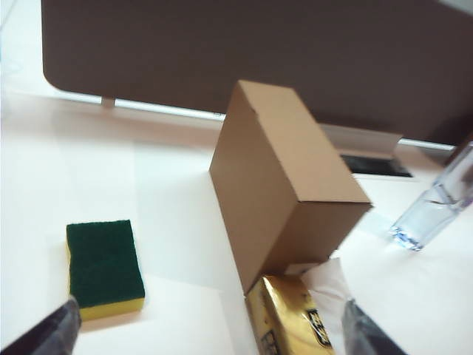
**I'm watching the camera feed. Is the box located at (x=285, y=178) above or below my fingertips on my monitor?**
above

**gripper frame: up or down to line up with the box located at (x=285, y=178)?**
down

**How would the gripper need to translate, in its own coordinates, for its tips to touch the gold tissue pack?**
right 5 centimetres; down 22 centimetres; forward 17 centimetres

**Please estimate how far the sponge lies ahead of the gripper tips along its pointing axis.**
approximately 20 centimetres

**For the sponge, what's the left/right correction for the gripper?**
left 14 centimetres

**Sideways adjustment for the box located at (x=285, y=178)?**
right 5 centimetres

